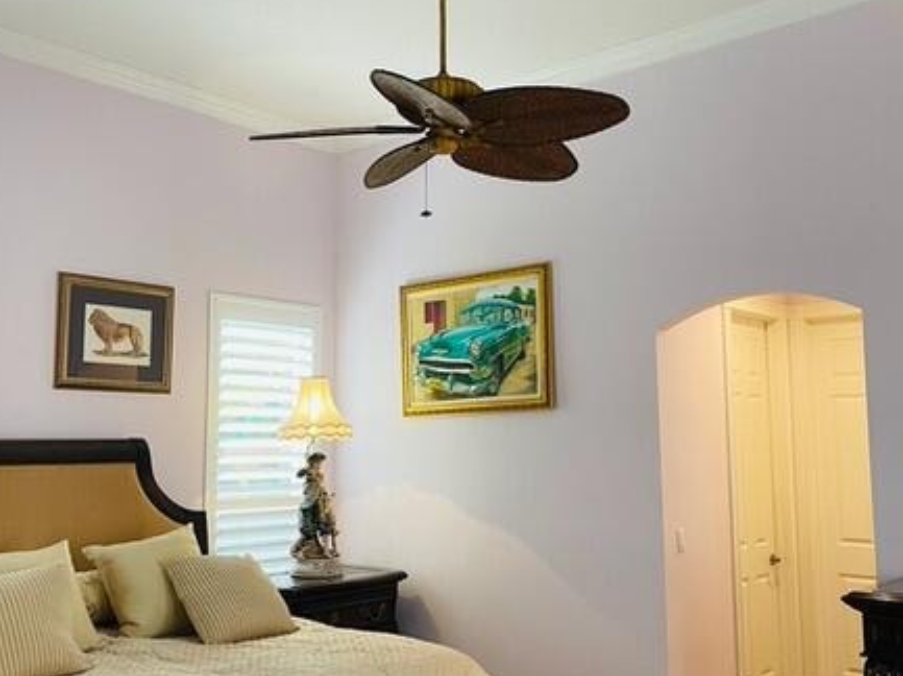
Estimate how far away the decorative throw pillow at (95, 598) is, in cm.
437.1
